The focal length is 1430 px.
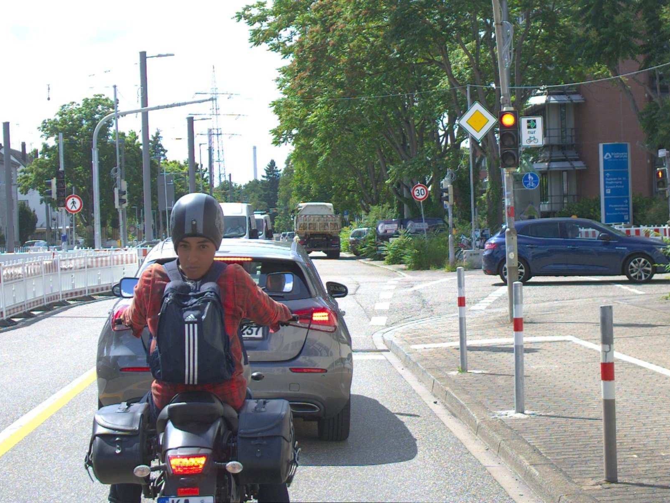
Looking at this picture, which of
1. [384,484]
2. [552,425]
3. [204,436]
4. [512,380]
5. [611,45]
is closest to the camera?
[204,436]

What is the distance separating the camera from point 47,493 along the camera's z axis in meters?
8.32

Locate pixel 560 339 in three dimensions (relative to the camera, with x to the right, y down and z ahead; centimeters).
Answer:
(274, 107, 1747)

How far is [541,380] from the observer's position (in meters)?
13.3

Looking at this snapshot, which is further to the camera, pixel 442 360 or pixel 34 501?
pixel 442 360

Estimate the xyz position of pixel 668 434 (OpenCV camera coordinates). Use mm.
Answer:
(2220, 1214, 9595)

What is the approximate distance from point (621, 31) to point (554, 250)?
20091 millimetres

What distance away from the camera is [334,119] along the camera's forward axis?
72.1 m

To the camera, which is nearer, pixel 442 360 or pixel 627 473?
pixel 627 473

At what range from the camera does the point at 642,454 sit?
8.82m

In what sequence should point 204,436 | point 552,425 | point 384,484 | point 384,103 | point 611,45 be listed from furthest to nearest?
1. point 384,103
2. point 611,45
3. point 552,425
4. point 384,484
5. point 204,436

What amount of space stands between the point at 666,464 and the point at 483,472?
4.14 feet

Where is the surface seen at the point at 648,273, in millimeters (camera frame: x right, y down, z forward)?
(6623, 464, 30352)

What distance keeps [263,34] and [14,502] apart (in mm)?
64419

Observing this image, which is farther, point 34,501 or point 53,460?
point 53,460

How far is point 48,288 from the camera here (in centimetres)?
2857

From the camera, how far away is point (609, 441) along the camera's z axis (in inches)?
378

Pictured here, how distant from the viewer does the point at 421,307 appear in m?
26.1

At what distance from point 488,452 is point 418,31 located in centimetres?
4186

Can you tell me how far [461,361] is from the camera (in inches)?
615

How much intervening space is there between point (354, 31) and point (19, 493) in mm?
45366

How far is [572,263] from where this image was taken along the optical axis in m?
31.0

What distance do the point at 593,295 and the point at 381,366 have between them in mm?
12192
